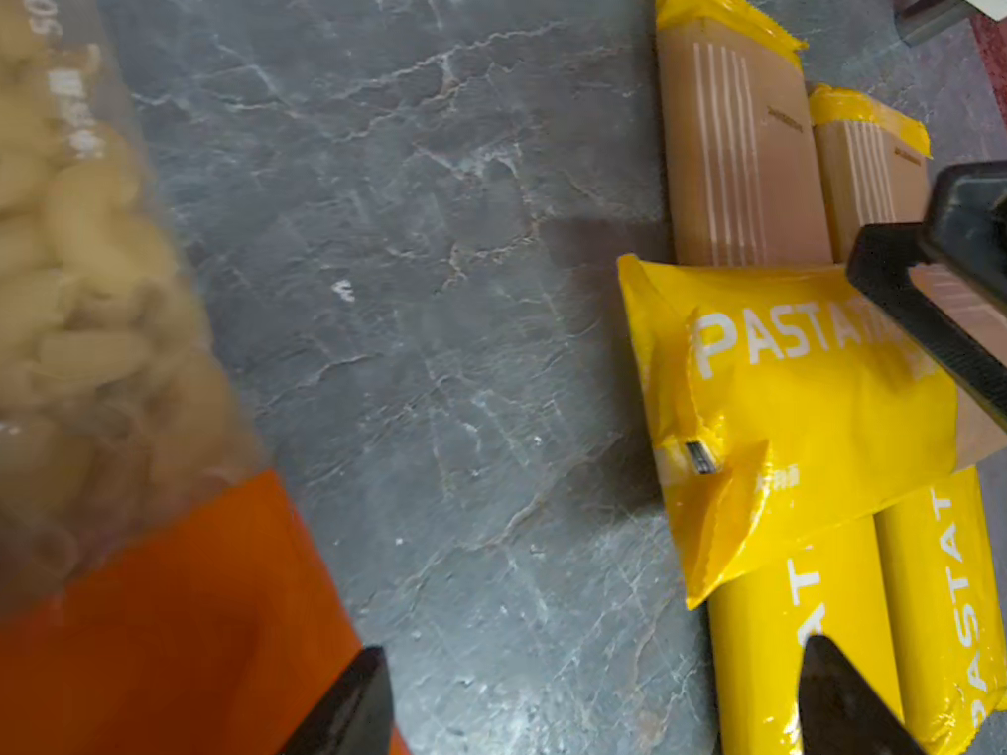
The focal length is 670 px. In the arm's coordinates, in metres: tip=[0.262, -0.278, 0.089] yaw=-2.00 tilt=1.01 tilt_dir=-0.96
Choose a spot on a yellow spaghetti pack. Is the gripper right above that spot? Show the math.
Yellow spaghetti pack: pixel (798, 405)
Going straight down, the gripper lands at: (367, 637)
Error right in the image ≈ 0.094 m
Error up in the image ≈ 0.053 m
Image right, in the arm's axes = (cos(yaw), sin(yaw)) = (cos(-2.00), sin(-2.00)) = (-0.416, -0.909)
Image up, in the arm's axes = (-sin(yaw), cos(yaw)) = (0.909, -0.416)
Move = error right · image right + error up · image up = 0.094 · (-0.416, -0.909) + 0.053 · (0.909, -0.416) = (0.009, -0.107) m
Target = tip + move = (0.262, -0.278) + (0.009, -0.107) = (0.271, -0.385) m
Length of the move = √(0.009² + (-0.107)²) = 0.107 m
Lined up (within 0.02 m)? 0.107 ≥ 0.02, so no
